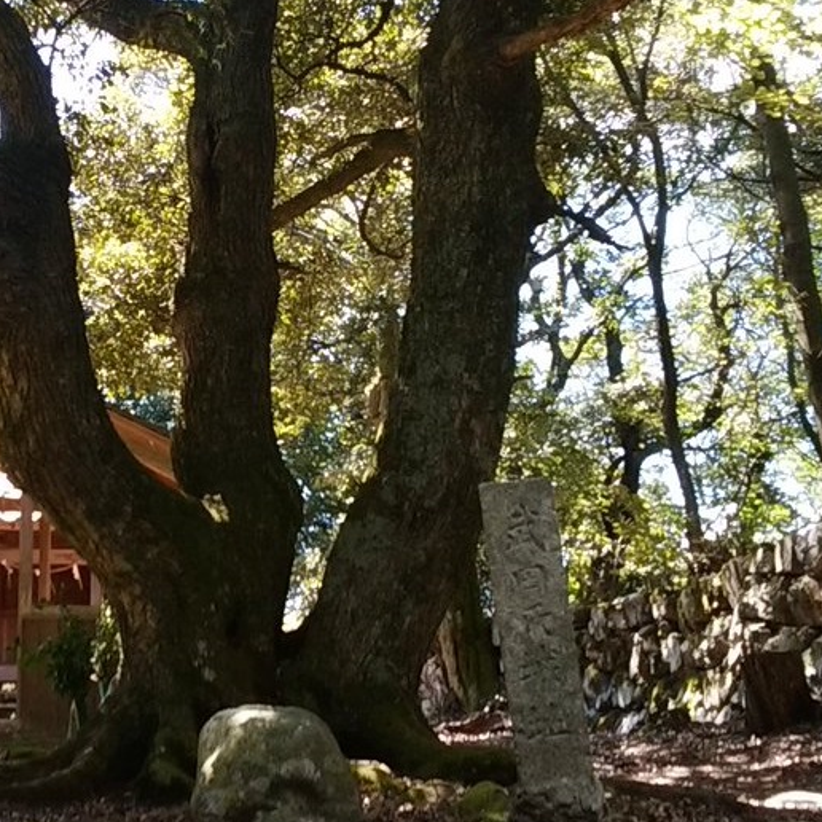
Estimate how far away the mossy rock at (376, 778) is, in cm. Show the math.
Edge pixels: (354, 775), (407, 782)
Physical span ≈ 29.3 cm
Span in pixels = √((407 − 354)² + (782 − 775)²) = 53 px
Focal length ≈ 1270 px
Depth = focal length × physical span ÷ span in pixels = 1270 × 29.3 ÷ 53 = 702.1 cm
